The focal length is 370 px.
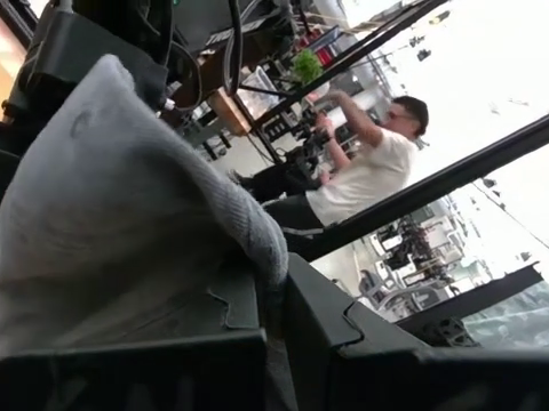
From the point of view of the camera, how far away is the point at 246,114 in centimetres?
193.8

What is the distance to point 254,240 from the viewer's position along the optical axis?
0.290ft

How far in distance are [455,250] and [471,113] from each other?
5.392 feet

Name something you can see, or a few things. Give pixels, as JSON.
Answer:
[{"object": "seated person", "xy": [356, 171]}]

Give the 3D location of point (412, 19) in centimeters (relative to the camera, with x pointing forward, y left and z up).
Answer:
(153.1, -55.3, 75.1)

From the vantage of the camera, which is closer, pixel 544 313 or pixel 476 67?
pixel 544 313

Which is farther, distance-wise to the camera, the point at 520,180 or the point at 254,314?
the point at 520,180

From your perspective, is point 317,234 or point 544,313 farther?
point 544,313

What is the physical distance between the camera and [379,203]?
0.674m

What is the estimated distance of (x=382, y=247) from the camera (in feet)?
17.144

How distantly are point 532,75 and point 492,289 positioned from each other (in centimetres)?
210.5

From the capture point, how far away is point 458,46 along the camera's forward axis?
3.999 m

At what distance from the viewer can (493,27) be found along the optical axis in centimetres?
352.6

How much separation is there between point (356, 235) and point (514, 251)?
14.466ft

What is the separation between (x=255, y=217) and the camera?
0.295 ft

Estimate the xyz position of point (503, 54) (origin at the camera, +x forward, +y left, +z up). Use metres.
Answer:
(3.561, -2.117, 1.404)

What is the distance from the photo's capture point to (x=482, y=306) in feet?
7.996

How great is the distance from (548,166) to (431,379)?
4.609m
